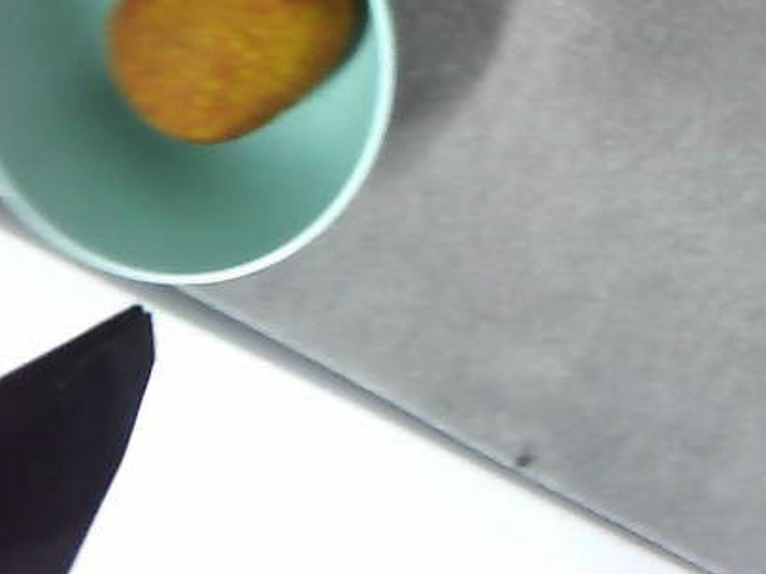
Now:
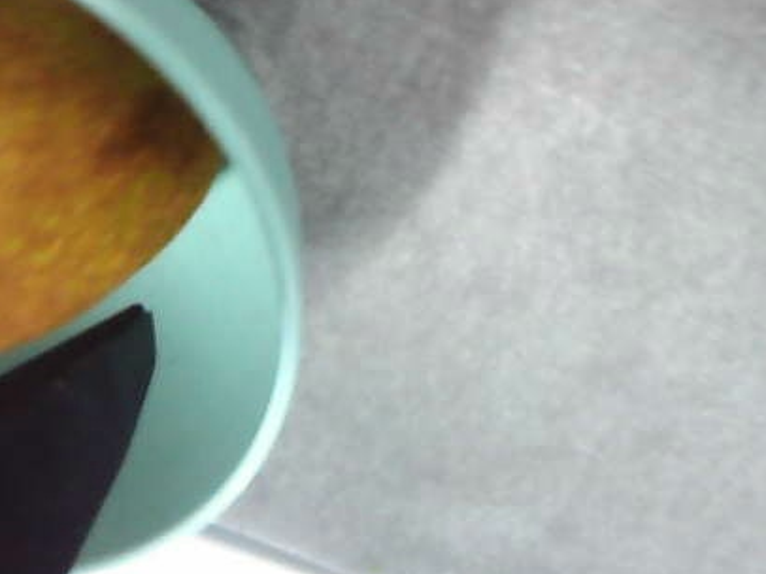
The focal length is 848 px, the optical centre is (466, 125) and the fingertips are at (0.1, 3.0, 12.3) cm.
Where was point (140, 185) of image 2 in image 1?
[308, 14]
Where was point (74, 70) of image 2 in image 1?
out of view
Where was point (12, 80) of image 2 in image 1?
out of view
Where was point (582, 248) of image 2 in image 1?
[588, 119]
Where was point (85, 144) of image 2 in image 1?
out of view
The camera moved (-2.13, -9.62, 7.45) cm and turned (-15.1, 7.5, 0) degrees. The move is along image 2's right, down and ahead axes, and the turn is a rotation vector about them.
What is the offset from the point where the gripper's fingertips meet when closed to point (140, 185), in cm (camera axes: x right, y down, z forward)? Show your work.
In image 1: (308, 14)
Lens distortion: small
Without the rotation = (308, 14) rotated by (15.1, -7.5, 0) degrees = (172, -236)
Disparity in y = -236 - 185 = -421 px
Pixels from centre = -236 - 125 = -361 px
Depth = (focal length * move down - pixels from centre * move ahead) / disparity = (848 * (-9.62) - (-361) * 7.45) / (-421) = (-8157.76 - (-2689.45)) / (-421) = -5468.31 / (-421) = 13.0 cm
Right of the camera = (x - centre x) * depth / focal length = (140 - 466) * 13.0 / 848 = -5.0 cm
Down from the camera = (y - centre y) * depth / focal length = (185 - 125) * 13.0 / 848 = 0.9 cm
From the fingertips = (right, down, depth) - fingertips = (-5.0, 0.9, 13.0) - (0.1, 3.0, 12.3) = (-5.1, -2.1, 0.7) cm
Between the fingers? no
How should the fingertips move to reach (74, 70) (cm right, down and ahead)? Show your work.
In image 1: out of view, so can't triangulate
Depth by eye ≈ 12.4 cm
Right of the camera = (x - centre x) * depth / focal length = (74 - 466) * 12.4 / 848 = -5.7 cm
Down from the camera = (y - centre y) * depth / focal length = (70 - 125) * 12.4 / 848 = -0.8 cm
From the fingertips = (right, down, depth) - fingertips = (-5.7, -0.8, 12.4) - (0.1, 3.0, 12.3) = (-5.8, -3.8, 0.1) cm
Between the fingers? no
